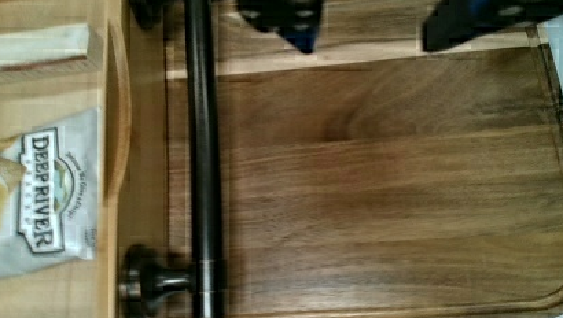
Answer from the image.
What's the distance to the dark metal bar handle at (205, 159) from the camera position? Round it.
about 30 cm
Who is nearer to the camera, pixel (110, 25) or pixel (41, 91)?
pixel (110, 25)
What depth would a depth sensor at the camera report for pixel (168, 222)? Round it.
about 35 cm
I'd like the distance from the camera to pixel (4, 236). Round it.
about 31 cm
